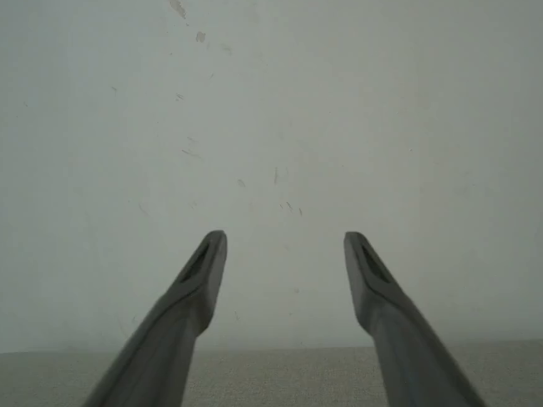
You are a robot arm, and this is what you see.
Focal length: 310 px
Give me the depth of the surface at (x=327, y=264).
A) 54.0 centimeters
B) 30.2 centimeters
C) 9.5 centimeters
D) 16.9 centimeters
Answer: A) 54.0 centimeters
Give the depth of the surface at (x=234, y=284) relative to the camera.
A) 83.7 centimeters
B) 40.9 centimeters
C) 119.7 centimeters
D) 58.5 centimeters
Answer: D) 58.5 centimeters
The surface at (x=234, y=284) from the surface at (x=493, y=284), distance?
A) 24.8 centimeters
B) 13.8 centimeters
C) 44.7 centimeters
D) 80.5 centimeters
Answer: C) 44.7 centimeters
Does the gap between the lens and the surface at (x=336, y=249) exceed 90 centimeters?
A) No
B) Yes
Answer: A) No
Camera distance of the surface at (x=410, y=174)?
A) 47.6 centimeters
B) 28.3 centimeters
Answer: A) 47.6 centimeters
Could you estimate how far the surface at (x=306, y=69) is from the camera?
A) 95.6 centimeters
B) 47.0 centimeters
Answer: B) 47.0 centimeters
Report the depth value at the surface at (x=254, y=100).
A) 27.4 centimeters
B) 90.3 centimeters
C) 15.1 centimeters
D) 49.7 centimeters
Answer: D) 49.7 centimeters
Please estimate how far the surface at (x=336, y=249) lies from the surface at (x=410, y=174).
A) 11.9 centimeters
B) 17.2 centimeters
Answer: B) 17.2 centimeters
